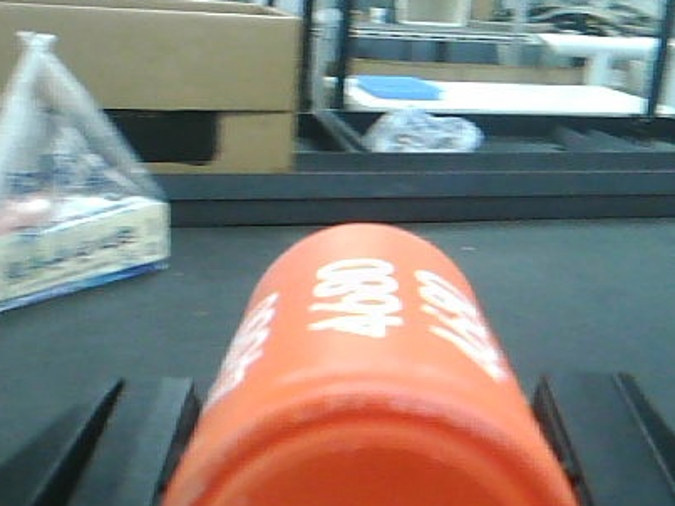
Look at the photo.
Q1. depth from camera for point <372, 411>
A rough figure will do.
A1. 9 centimeters

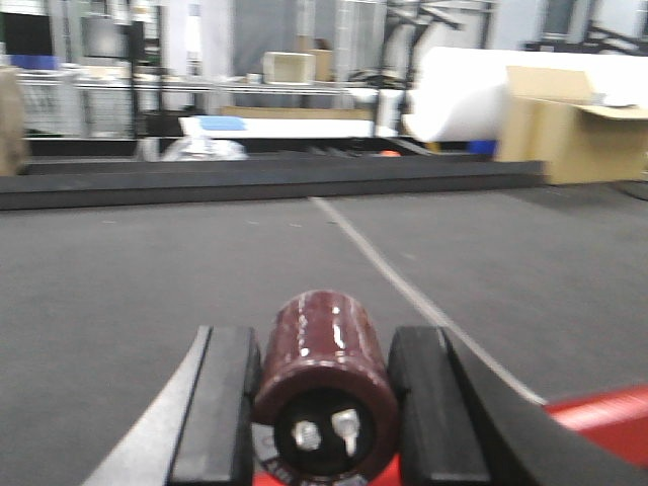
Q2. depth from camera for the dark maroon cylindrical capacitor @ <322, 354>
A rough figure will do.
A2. 10 centimeters

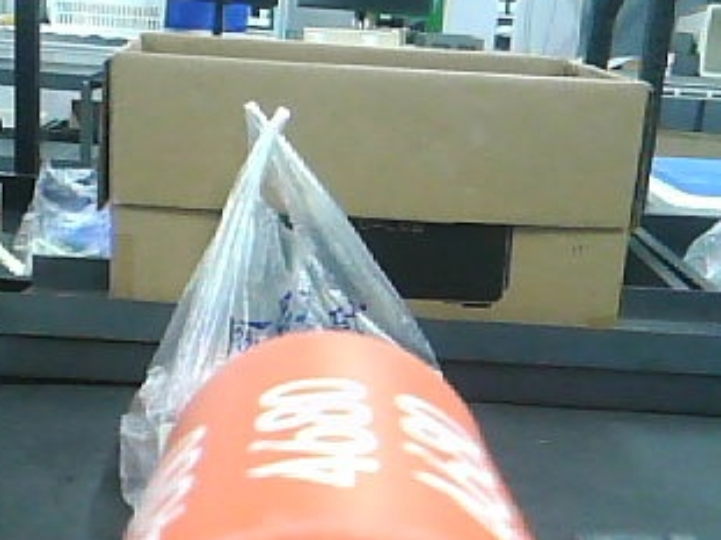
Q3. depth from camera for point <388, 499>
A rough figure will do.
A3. 9 centimeters

